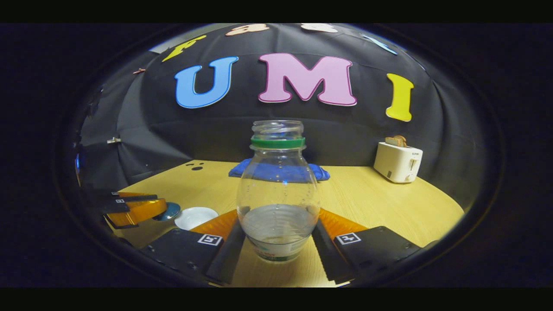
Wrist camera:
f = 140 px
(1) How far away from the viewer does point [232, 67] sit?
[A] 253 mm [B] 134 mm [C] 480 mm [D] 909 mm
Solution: [C]
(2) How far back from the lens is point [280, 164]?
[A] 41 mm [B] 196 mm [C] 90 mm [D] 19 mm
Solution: [C]
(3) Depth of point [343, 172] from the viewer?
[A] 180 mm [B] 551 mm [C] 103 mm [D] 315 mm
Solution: [B]
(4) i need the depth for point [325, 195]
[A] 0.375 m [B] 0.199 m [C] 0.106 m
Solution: [A]
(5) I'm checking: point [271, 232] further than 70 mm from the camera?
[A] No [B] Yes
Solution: [B]
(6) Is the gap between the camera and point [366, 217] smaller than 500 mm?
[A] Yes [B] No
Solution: [A]
